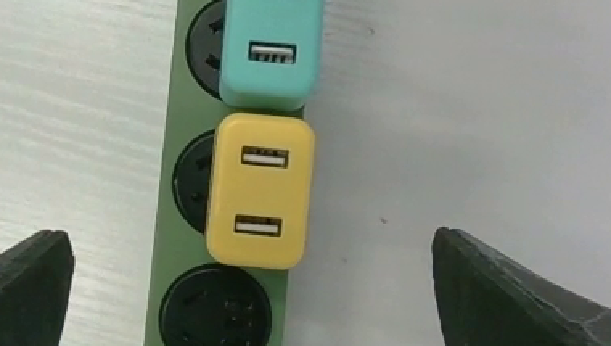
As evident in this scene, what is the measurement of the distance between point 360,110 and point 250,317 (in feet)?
0.287

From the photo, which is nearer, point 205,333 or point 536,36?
point 205,333

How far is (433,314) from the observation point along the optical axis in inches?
10.38

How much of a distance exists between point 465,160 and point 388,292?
5.7 centimetres

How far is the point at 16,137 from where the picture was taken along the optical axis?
9.80 inches

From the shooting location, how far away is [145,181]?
0.253m

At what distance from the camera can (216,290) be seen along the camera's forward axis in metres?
0.225

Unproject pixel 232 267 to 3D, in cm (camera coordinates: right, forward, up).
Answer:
(-2.4, 22.6, -3.1)

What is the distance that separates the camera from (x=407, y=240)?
263 mm

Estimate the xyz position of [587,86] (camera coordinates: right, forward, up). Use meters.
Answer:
(0.106, 0.269, 0.033)

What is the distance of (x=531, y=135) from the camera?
0.877 feet

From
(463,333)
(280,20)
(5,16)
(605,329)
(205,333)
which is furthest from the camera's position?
(5,16)

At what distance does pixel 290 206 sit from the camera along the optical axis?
182 millimetres

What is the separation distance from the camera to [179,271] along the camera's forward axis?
8.89 inches

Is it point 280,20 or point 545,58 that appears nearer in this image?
point 280,20

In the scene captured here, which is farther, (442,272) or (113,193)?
(113,193)

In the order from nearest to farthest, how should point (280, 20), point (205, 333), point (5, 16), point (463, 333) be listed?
point (463, 333) < point (280, 20) < point (205, 333) < point (5, 16)

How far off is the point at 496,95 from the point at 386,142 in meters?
0.045

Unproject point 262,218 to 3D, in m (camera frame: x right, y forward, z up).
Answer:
(-0.012, 0.183, -0.012)

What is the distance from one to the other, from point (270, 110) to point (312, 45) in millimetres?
22

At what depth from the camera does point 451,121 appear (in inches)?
10.41

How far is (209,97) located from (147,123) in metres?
0.038

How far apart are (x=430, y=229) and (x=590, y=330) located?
6.75 inches
